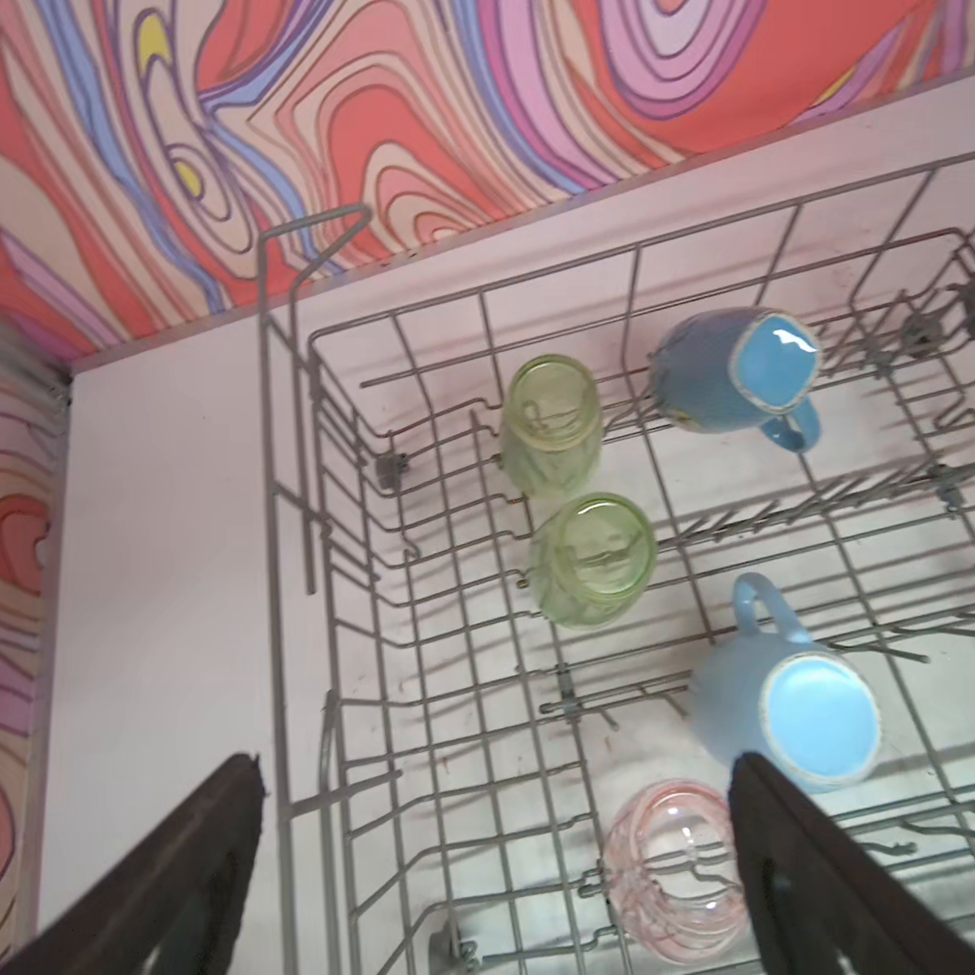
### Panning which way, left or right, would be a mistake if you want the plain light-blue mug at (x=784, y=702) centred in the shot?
Left.

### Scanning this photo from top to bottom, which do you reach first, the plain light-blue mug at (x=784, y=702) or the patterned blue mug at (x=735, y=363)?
The patterned blue mug.

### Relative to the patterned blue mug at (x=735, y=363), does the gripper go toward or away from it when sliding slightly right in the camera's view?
Toward.

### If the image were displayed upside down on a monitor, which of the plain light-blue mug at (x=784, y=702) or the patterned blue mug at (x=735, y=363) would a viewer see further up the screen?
The plain light-blue mug.

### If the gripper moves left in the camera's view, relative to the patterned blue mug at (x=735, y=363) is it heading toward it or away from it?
Away from it.

